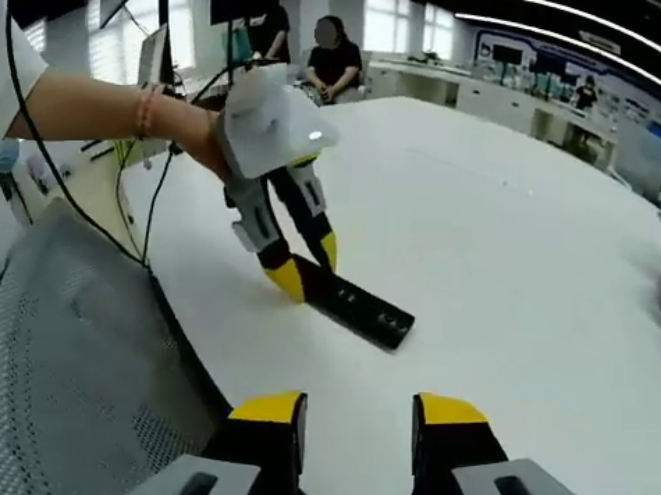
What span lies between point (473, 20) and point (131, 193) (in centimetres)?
597.6

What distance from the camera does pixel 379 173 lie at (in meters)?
0.518

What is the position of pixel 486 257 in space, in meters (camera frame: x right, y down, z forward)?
(0.197, 0.013, 0.336)

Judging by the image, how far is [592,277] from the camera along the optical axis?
299 millimetres

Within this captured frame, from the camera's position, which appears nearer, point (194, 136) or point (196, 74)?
point (194, 136)

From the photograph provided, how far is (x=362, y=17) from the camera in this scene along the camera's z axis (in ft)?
9.414

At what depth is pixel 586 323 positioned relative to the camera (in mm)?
242

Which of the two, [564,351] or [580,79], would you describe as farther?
[580,79]

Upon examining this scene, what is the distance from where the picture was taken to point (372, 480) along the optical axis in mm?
157

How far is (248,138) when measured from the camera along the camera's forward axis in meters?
0.183

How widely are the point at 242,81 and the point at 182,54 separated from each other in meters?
3.849

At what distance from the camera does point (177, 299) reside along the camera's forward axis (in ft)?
0.949

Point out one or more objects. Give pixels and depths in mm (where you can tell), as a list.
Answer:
- table [536, 245]: 357 mm
- grey mesh chair [75, 367]

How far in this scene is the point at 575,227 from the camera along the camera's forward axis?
15.55 inches

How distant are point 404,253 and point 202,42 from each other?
387.9cm

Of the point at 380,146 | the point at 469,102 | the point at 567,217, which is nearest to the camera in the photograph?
the point at 567,217

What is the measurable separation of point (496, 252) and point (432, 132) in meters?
0.519

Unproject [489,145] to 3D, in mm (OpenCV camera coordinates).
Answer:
(435, -289, 697)
